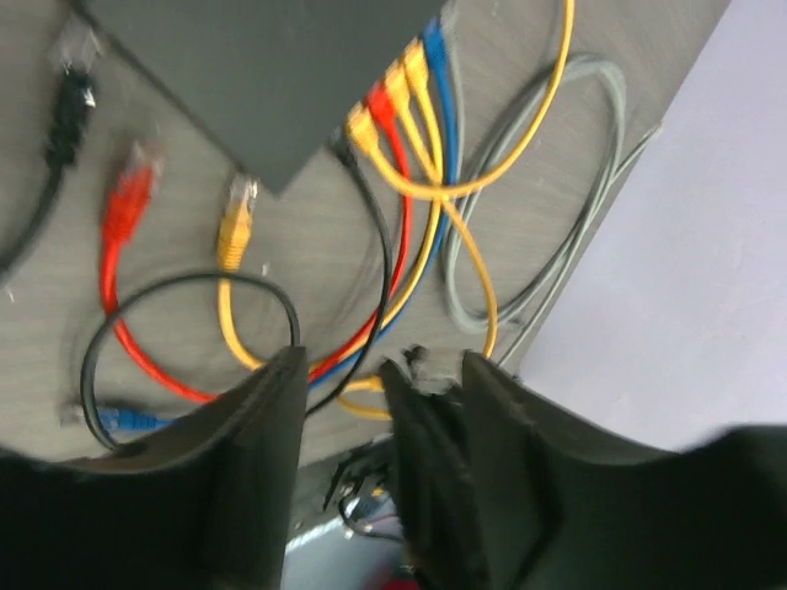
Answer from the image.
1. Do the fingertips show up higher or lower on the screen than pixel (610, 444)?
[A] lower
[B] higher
[B]
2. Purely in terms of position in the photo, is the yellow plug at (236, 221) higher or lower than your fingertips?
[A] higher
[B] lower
[A]
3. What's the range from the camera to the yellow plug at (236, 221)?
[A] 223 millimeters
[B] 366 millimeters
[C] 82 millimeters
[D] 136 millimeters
[A]
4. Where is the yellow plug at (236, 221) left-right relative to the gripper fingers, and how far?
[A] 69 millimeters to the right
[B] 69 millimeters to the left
[B]
